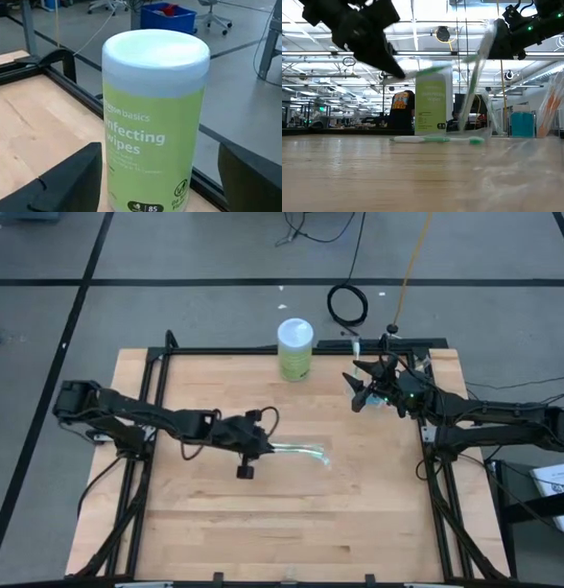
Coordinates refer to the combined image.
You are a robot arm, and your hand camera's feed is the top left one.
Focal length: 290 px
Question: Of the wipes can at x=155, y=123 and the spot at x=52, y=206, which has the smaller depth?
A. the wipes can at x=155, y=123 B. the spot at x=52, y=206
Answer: B. the spot at x=52, y=206

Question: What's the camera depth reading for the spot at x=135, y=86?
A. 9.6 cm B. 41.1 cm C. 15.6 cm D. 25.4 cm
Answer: D. 25.4 cm

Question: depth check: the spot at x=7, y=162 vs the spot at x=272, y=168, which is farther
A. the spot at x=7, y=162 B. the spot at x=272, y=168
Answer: A. the spot at x=7, y=162

